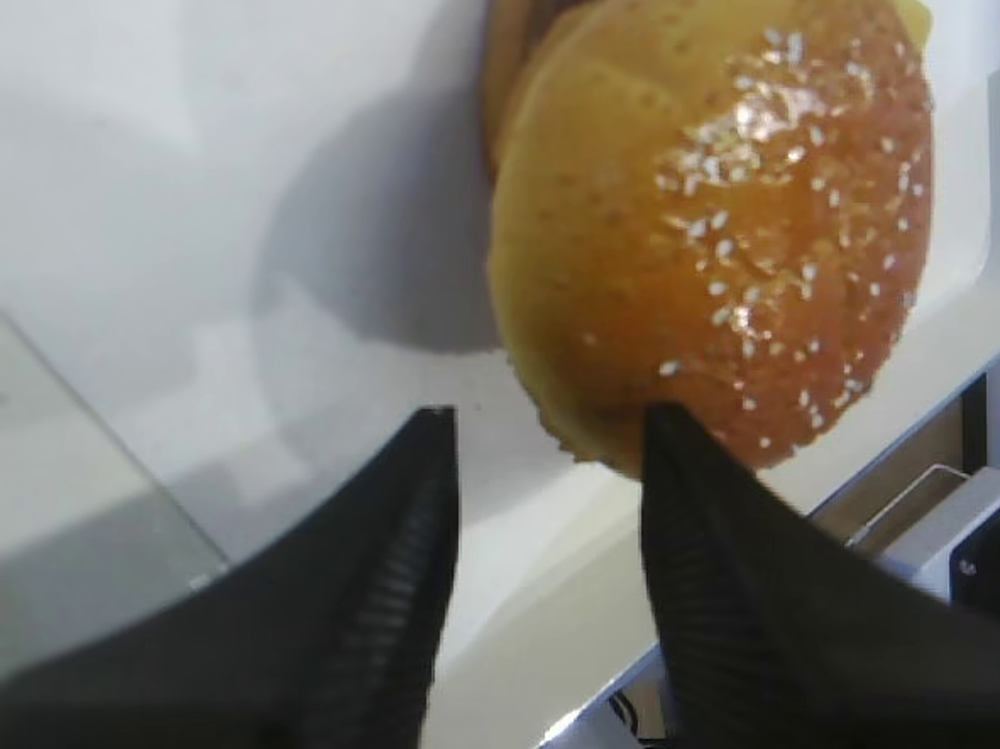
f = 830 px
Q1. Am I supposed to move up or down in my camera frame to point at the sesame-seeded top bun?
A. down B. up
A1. B. up

